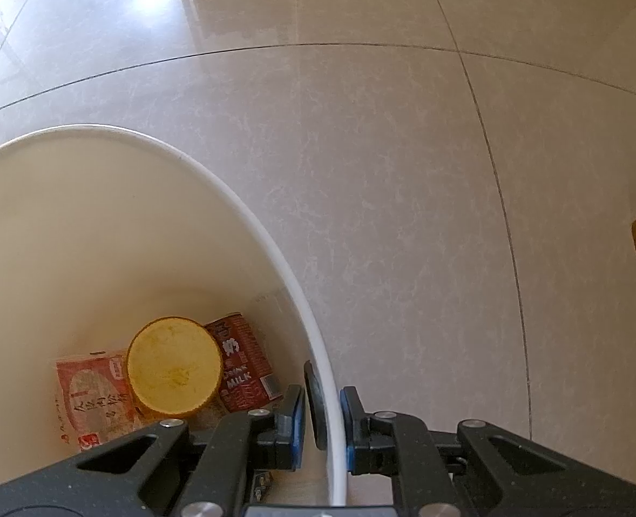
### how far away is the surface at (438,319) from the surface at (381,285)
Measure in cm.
Looks like 6cm.

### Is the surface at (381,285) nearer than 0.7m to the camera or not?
yes

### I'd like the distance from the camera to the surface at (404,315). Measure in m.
Somewhere near 0.36m.

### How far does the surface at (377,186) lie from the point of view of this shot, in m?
0.39m from the camera.

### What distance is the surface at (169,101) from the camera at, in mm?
Looks like 409mm.

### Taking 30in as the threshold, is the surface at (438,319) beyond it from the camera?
no

